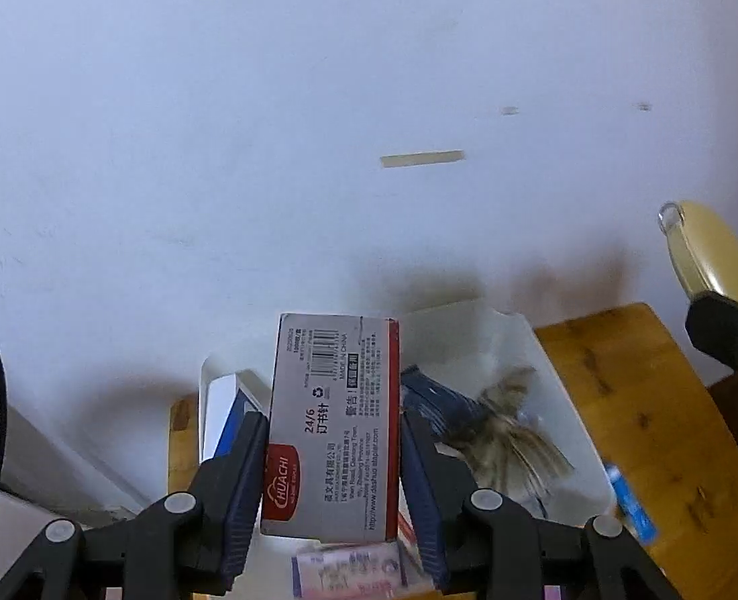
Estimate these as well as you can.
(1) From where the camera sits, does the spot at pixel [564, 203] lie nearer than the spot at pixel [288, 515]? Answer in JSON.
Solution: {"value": false}
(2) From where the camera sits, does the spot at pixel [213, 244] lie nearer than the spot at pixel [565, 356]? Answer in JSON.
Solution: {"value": true}
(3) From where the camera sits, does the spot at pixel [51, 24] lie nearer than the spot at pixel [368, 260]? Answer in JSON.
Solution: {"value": true}
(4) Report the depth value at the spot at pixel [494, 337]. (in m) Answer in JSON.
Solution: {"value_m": 0.411}
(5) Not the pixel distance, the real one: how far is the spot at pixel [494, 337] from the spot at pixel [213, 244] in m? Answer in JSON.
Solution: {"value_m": 0.285}
